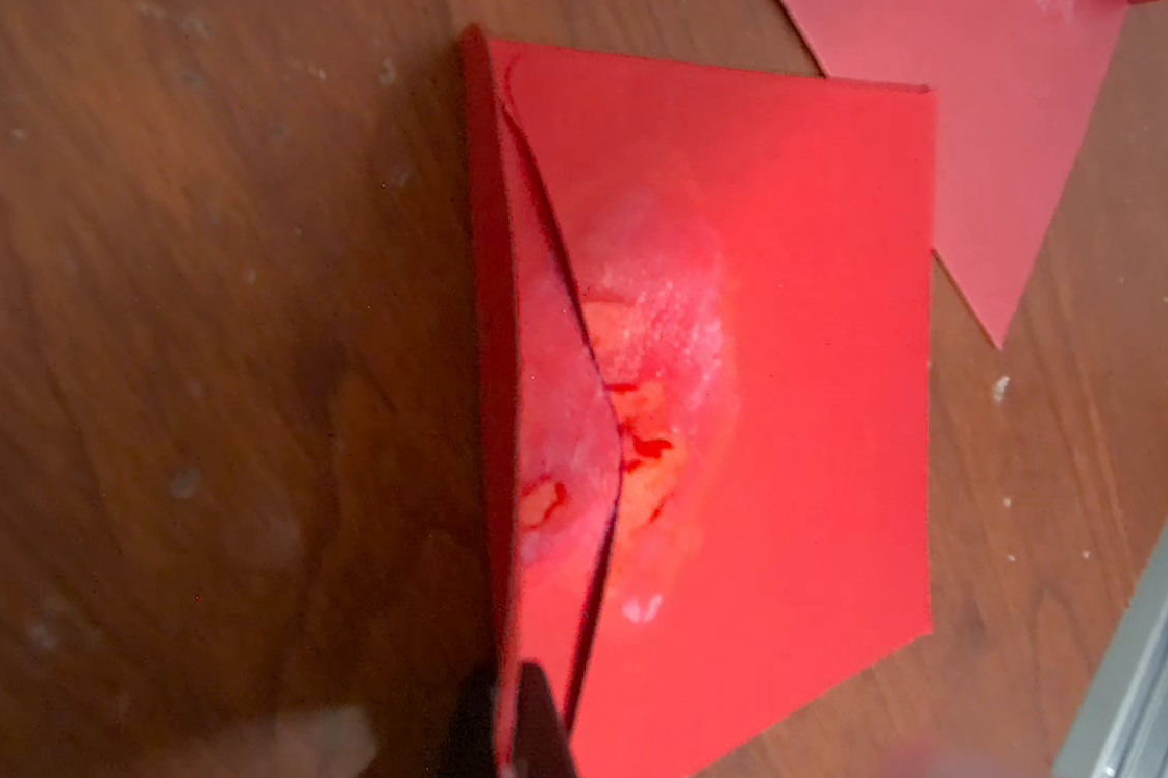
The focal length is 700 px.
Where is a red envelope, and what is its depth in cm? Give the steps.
Position in the image: (700, 207)
Edge pixels: (697, 67), (733, 747)
Size in the image = sqrt((733 - 697)**2 + (747 - 67)**2) = 681 px
Real size ~ 10.6 cm
Distance from the camera = focal length * real size / size in the image = 700 * 10.6 / 681 = 10.9 cm
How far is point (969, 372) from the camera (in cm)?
16.4
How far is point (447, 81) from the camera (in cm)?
9.2
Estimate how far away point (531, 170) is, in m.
0.092
